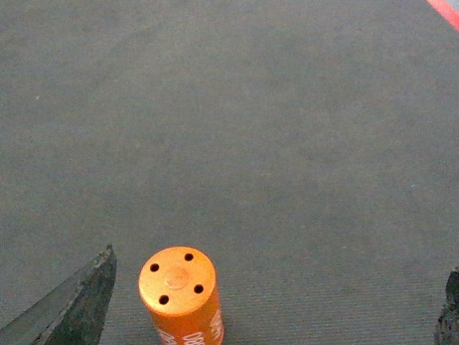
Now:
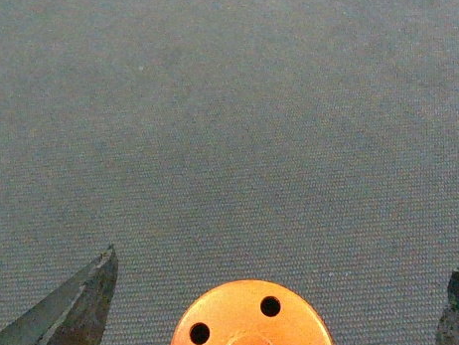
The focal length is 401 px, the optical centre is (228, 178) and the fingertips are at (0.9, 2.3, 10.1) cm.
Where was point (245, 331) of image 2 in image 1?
[176, 266]
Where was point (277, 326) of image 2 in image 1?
[191, 264]
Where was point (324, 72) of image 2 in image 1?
[257, 151]
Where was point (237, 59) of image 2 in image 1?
[203, 141]
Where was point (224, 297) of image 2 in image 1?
[166, 254]
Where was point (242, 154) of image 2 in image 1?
[198, 202]
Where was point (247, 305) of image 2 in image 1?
[178, 256]
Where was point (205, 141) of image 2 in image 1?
[175, 193]
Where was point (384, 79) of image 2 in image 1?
[296, 157]
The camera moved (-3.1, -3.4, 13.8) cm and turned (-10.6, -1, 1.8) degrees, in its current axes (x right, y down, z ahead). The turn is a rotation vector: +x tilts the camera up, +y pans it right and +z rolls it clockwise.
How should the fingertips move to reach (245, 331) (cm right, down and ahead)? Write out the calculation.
In image 1: (176, 266)
Lens distortion: small
Corrected for the turn = (176, 266) rotated by (10.6, 1, -1.8) degrees = (186, 192)
Parallax in y = 192 − 331 = -139 px
Pixels from centre = 192 − 178 = 14 px
Depth = (focal length × move down − pixels from centre × move ahead) / parallax = (401 × (-3.4) − 14 × 13.8) / (-139) = (-1363.4 − 193.2) / (-139) = -1556.6 / (-139) = 11.2 cm
Right of the camera = (x − centre x) × depth / focal length = (245 − 228) × 11.2 / 401 = 0.5 cm
Down from the camera = (y − centre y) × depth / focal length = (331 − 178) × 11.2 / 401 = 4.3 cm
From the fingertips = (right, down, depth) − fingertips = (0.5, 4.3, 11.2) − (0.9, 2.3, 10.1) = (-0.4, 2.0, 1.1) cm
If I closed now, would that point be between the fingertips? no
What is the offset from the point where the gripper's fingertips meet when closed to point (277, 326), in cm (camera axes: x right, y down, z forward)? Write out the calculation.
In image 1: (191, 264)
Lens distortion: small
Corrected for the turn = (191, 264) rotated by (10.6, 1, -1.8) degrees = (200, 189)
Parallax in y = 189 − 326 = -137 px
Pixels from centre = 189 − 178 = 11 px
Depth = (focal length × move down − pixels from centre × move ahead) / parallax = (401 × (-3.4) − 11 × 13.8) / (-137) = (-1363.4 − 151.8) / (-137) = -1515.2 / (-137) = 11.1 cm
Right of the camera = (x − centre x) × depth / focal length = (277 − 228) × 11.1 / 401 = 1.4 cm
Down from the camera = (y − centre y) × depth / focal length = (326 − 178) × 11.1 / 401 = 4.1 cm
From the fingertips = (right, down, depth) − fingertips = (1.4, 4.1, 11.1) − (0.9, 2.3, 10.1) = (0.5, 1.8, 1.0) cm
If I closed now, would that point be between the fingertips? no
